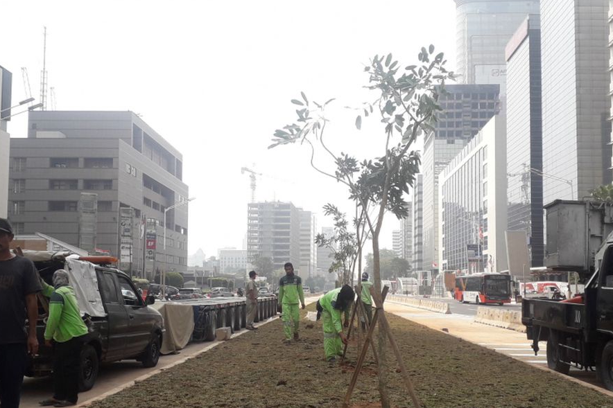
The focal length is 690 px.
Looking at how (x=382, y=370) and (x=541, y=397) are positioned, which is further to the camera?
(x=541, y=397)

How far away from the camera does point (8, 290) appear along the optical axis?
602 cm

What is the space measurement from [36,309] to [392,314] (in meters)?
31.5

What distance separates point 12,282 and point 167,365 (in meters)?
7.00

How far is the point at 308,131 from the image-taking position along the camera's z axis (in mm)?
7196

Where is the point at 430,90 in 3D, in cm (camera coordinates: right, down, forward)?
(124, -114, 690)

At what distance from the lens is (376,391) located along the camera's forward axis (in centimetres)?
880

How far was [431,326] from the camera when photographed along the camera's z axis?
2599 centimetres

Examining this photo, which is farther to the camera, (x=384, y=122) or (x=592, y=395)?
(x=592, y=395)

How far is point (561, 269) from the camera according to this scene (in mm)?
12189

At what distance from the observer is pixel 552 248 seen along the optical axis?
40.9ft

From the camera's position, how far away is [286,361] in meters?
12.3

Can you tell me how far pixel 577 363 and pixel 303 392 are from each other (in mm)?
4429

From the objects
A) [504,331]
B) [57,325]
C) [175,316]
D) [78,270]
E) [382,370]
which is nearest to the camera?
[382,370]

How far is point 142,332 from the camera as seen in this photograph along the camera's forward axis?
11.8m

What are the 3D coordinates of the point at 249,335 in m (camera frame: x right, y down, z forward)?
(-1.54, 3.61, 19.02)

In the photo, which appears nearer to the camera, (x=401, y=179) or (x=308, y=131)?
(x=308, y=131)

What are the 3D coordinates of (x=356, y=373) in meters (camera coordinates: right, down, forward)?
(0.48, 1.62, 6.60)

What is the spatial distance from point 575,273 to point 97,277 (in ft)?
27.5

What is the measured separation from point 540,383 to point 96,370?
20.7 feet

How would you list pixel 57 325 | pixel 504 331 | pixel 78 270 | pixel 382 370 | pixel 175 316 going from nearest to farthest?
pixel 382 370 → pixel 57 325 → pixel 78 270 → pixel 175 316 → pixel 504 331

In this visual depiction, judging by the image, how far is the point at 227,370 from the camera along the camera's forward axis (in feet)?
35.7

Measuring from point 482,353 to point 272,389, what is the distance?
22.1ft
